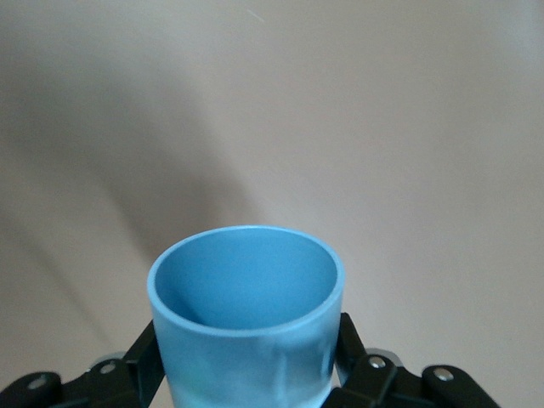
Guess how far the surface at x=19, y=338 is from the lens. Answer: Approx. 260mm.
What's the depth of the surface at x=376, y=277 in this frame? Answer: Approx. 300mm.
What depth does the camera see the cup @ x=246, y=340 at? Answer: Approx. 99mm.
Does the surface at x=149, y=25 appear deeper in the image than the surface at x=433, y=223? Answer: Nope.
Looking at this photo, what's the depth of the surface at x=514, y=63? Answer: Approx. 296mm.
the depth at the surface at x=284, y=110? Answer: Approx. 272mm.
